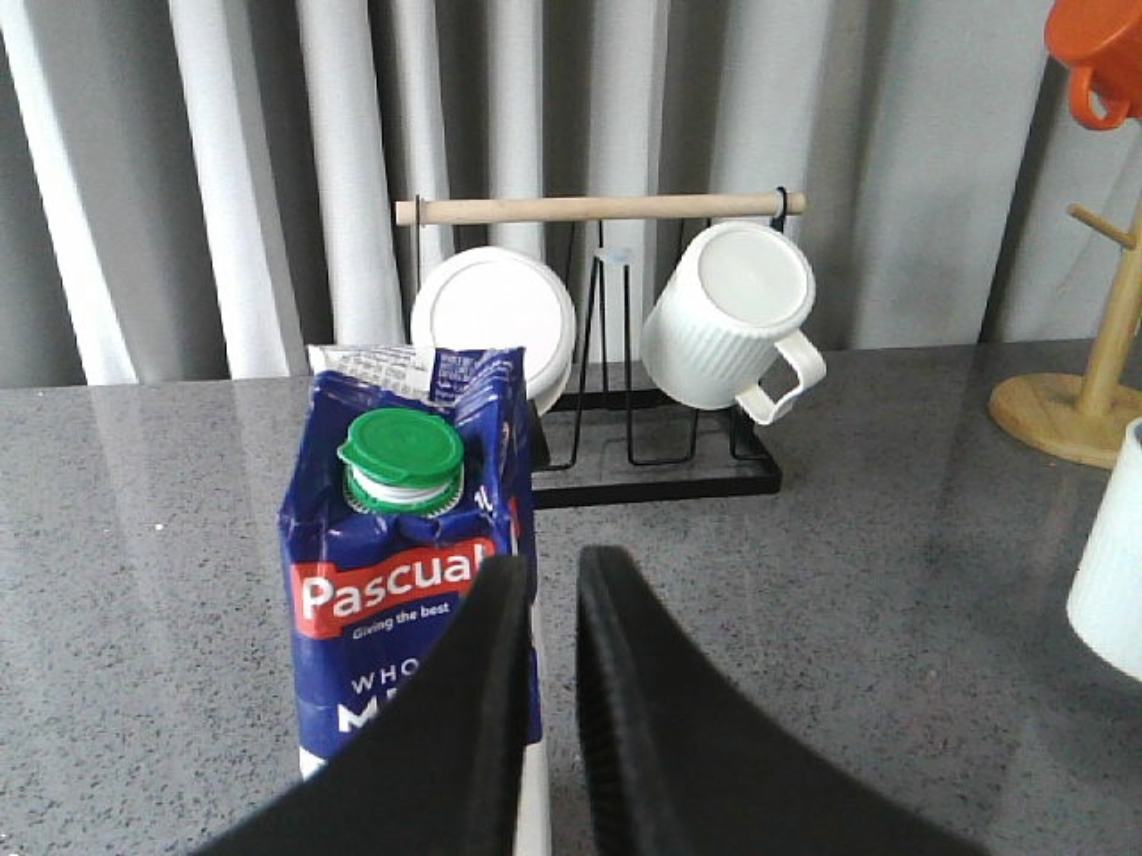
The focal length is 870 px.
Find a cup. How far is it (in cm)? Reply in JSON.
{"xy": [736, 302], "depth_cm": 48.0}
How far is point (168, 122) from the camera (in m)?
0.652
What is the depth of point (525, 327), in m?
0.458
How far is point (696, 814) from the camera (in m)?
0.061
